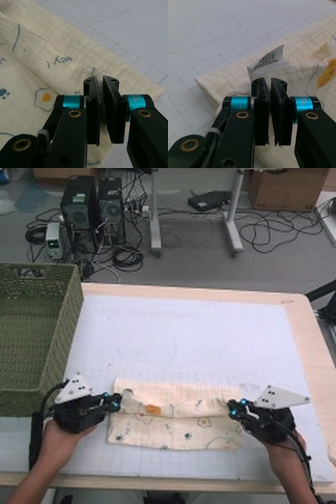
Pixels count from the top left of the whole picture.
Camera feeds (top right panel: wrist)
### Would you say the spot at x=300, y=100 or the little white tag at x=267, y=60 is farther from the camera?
the little white tag at x=267, y=60

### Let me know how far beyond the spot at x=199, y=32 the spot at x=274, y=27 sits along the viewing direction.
1.8 inches

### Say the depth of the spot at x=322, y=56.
8.5 inches

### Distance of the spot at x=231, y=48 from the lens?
8.4 inches

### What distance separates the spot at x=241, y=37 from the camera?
9.3 inches

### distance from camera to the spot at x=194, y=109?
5.6 inches

